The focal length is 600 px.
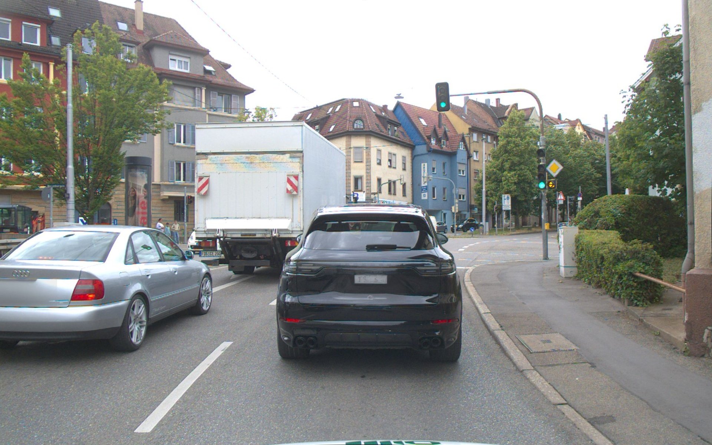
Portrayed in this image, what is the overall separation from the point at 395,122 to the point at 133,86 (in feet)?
158

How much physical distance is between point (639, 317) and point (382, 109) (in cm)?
7143

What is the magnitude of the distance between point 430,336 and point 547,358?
1542 millimetres

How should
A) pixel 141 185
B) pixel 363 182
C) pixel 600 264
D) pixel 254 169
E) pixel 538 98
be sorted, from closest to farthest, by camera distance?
pixel 600 264, pixel 254 169, pixel 538 98, pixel 141 185, pixel 363 182

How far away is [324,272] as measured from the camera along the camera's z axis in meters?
5.77

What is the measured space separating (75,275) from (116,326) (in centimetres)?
68

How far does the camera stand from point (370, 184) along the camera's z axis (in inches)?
2729

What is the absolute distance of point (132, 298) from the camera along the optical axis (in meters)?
6.57

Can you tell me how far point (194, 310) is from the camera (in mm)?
9238

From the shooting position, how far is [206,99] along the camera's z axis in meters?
55.5

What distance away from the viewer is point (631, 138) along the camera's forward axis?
56.5 feet

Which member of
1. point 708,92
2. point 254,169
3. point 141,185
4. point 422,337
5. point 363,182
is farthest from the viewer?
point 363,182

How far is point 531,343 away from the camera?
22.9ft

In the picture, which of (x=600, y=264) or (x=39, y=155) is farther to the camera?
(x=39, y=155)

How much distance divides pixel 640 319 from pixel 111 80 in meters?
25.6

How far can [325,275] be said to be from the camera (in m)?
5.96

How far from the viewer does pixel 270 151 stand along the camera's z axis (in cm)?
1344

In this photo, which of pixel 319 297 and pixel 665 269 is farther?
pixel 665 269

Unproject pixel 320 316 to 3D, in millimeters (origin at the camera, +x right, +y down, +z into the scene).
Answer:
(-395, 881, 5704)

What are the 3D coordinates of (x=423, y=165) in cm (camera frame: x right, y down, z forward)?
(805, -667, 7838)

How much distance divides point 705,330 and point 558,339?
1.55 meters

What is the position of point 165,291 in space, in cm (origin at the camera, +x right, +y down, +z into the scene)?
(-250, 88, 763)

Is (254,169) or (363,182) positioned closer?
(254,169)
